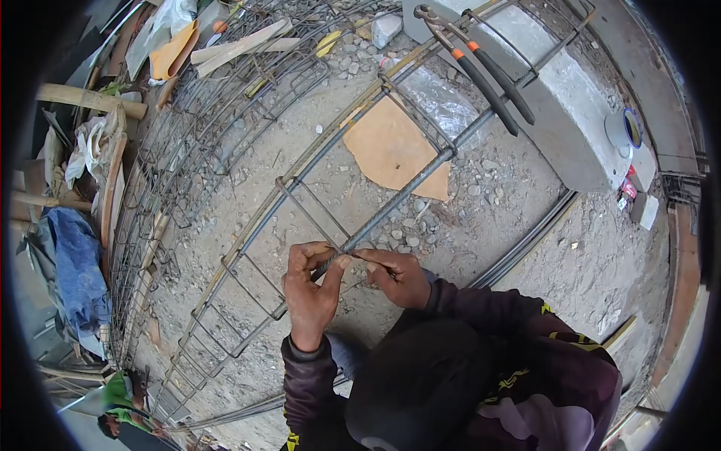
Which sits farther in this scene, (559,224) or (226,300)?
(226,300)

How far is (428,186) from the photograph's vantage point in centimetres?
52.0

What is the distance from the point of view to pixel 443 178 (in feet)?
1.670

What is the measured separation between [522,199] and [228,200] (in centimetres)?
82.1

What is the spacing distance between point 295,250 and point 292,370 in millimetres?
182

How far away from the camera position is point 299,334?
275 millimetres

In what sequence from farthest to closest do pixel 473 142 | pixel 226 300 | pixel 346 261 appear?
pixel 226 300 > pixel 473 142 > pixel 346 261

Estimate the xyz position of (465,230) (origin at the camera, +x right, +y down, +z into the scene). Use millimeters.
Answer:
(251, -2, 531)

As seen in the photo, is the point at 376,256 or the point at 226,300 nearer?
the point at 376,256

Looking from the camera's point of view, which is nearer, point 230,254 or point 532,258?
point 230,254

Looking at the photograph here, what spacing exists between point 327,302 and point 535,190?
55.8 cm

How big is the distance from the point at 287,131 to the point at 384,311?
540 millimetres

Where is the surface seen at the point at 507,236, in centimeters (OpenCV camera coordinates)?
(36.5, 1.1, 50.4)

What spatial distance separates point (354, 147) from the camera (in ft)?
1.720

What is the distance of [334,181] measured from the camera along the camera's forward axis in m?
0.550

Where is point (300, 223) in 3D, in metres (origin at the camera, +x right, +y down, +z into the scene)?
(-0.166, -0.022, 0.589)

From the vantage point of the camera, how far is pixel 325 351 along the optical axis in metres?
0.295

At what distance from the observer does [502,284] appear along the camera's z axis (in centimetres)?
52.2

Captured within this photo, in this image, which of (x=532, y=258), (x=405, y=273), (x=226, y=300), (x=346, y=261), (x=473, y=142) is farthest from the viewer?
(x=226, y=300)

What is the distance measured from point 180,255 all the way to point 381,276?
2.791 ft

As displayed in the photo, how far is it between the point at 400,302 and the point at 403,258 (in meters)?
0.067

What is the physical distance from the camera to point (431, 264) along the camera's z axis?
1.822 ft

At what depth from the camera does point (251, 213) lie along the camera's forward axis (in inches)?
23.70
